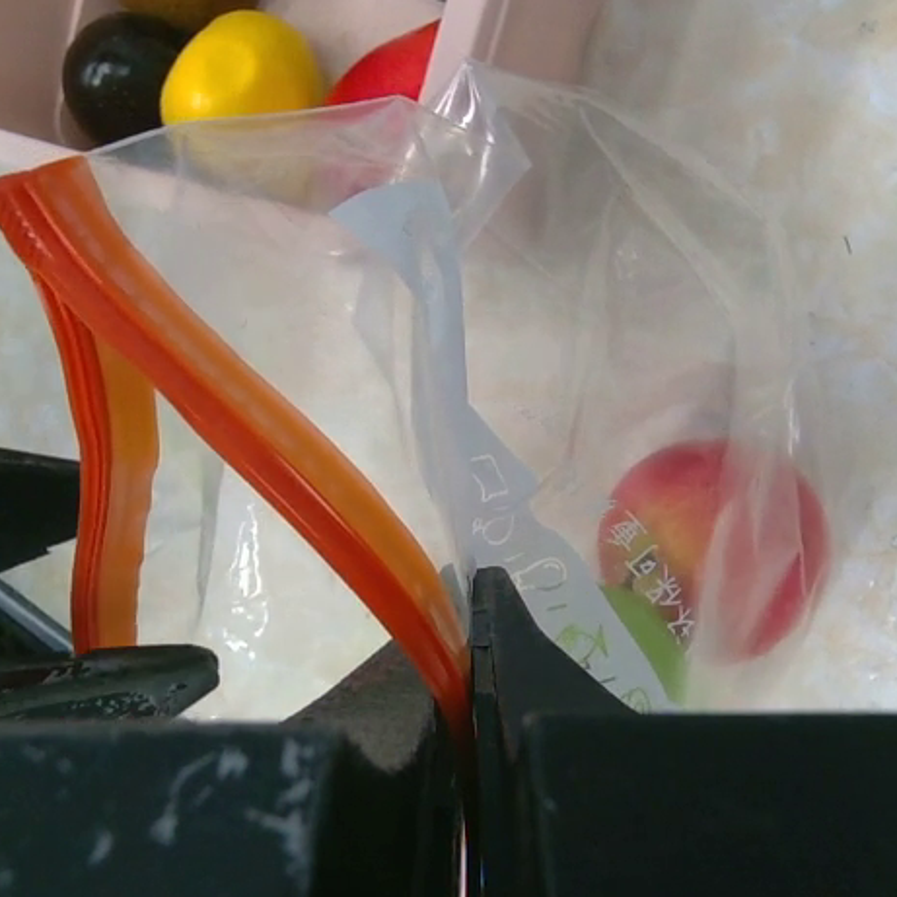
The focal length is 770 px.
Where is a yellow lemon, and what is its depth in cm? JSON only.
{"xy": [248, 67], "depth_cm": 31.6}
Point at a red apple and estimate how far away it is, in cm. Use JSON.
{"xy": [715, 530], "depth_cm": 29.9}
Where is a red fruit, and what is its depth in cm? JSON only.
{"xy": [390, 69], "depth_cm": 29.6}
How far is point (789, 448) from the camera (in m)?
0.31
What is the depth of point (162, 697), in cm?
14.4
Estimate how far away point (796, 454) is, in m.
0.31
